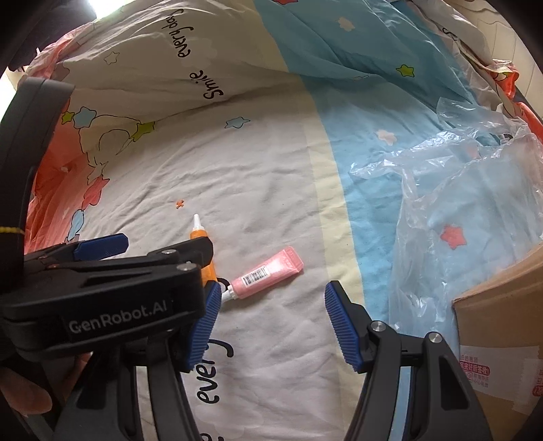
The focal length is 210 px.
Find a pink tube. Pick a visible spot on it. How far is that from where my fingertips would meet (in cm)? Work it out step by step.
Where the fingertips would meet: at (273, 288), depth ≈ 12.9 cm
Pink tube: at (285, 264), depth ≈ 16.4 cm
Ahead = object depth − fingertip depth = 16.4 − 12.9 = 3.5 cm
Right of the fingertips ≈ 0.9 cm
Down from the fingertips ≈ -1.1 cm
Straight-line distance = √(ahead² + right² + down²) = √(3.5² + 0.9² + (-1.1)²) = 3.8 cm
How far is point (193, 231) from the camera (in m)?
0.181
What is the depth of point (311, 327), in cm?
14.3
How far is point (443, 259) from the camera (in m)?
0.140
